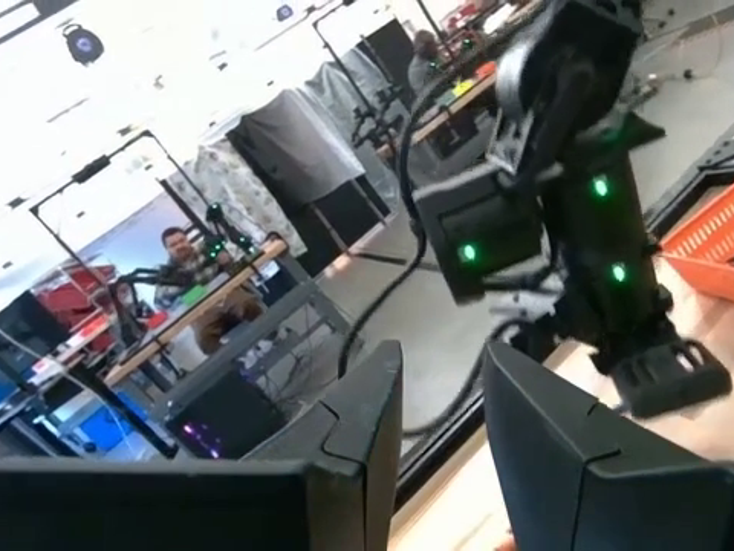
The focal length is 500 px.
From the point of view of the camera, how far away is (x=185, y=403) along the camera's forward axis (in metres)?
2.876

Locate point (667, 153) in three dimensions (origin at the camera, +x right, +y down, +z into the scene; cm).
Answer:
(174.7, -70.8, 275.0)

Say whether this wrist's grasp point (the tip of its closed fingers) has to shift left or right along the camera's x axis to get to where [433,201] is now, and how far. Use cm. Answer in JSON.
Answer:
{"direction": "right", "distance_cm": 2.1}

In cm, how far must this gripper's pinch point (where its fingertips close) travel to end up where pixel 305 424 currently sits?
4.9

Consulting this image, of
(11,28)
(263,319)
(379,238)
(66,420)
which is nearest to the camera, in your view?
(263,319)

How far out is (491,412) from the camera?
93 mm

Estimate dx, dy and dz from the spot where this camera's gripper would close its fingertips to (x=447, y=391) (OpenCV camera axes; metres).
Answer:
(0.359, 0.518, 2.179)

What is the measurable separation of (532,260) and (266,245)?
311.7 centimetres

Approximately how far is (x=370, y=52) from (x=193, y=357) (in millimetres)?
2824

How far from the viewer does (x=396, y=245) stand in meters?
4.812

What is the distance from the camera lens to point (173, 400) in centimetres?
289.6

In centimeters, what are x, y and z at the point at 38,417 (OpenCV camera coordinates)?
(-227.7, 98.6, 357.9)

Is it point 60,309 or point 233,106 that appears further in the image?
point 233,106

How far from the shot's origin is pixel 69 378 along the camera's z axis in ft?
11.125

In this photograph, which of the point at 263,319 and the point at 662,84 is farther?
the point at 662,84

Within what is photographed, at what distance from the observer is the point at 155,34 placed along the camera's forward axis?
4.379m

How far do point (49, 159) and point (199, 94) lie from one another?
1.343m

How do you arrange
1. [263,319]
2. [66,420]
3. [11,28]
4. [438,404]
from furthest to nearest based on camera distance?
[11,28], [66,420], [263,319], [438,404]

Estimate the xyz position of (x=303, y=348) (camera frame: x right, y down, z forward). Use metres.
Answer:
(-0.480, 0.557, 3.842)

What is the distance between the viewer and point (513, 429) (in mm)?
82

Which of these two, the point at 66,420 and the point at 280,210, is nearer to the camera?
the point at 66,420

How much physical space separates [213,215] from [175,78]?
1.676 m

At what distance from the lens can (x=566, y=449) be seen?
0.207 feet

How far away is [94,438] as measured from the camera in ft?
12.044

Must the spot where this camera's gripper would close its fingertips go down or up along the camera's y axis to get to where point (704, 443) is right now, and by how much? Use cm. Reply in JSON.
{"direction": "down", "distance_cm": 10.3}

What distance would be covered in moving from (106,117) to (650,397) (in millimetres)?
4967

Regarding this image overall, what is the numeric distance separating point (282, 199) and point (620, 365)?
475.0cm
